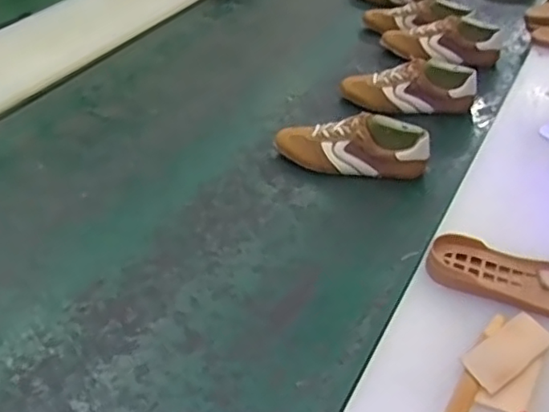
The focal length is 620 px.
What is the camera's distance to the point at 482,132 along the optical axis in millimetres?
1232

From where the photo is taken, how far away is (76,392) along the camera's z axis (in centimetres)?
76.3

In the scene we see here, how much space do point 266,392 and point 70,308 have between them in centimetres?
30.5

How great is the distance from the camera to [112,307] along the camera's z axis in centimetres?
87.3

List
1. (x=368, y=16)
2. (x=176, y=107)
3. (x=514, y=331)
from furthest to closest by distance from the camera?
(x=368, y=16) > (x=176, y=107) > (x=514, y=331)

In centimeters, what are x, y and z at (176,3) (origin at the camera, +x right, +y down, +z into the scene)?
(-26.1, -54.3, 169.0)

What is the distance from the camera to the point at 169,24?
1.599 metres

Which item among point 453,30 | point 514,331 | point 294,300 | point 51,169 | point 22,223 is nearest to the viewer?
point 514,331

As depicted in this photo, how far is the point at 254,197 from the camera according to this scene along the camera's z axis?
1075 millimetres

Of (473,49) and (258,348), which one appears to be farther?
(473,49)

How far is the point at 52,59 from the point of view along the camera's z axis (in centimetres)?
144.7

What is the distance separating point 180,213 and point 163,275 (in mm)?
153

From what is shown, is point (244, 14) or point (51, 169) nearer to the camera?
point (51, 169)

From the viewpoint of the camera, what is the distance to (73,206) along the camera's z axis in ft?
3.434

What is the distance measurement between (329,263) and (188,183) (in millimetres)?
321

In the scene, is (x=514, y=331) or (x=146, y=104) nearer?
(x=514, y=331)

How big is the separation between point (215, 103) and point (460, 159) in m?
0.521

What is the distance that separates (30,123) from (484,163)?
924mm

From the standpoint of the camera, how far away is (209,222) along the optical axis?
1.025 meters

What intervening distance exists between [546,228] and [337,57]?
669 millimetres

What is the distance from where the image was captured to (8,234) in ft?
3.237

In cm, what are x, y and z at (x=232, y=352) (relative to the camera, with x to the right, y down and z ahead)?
(-5.4, 18.9, 80.5)

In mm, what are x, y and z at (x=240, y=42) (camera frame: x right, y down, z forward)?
(-85, -411, 1580)
